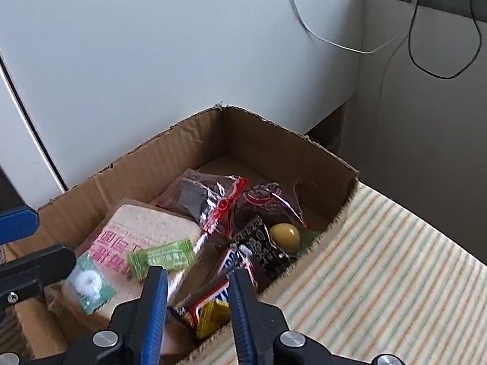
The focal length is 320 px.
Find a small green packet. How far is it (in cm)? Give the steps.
Position in the image: (175, 256)
Edge pixels: (131, 267), (193, 251)
Size in pixels = √((193 - 131)² + (267 - 251)²) = 64 px
True size ≈ 4.6 cm
Depth = focal length · true size / size in pixels = 320 · 4.6 / 64 = 23.0 cm
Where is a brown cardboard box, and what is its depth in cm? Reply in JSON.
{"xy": [219, 139], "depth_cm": 34.1}
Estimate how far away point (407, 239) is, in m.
0.245
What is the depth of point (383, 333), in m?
0.197
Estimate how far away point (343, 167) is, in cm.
23.5
